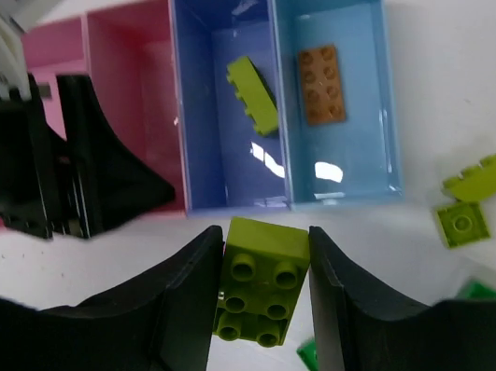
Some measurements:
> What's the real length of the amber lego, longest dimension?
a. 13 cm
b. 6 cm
b
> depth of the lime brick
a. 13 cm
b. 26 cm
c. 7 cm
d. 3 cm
a
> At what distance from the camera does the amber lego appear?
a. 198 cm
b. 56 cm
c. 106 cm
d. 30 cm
d
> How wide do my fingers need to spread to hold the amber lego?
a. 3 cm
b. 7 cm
a
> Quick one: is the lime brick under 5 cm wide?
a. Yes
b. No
a
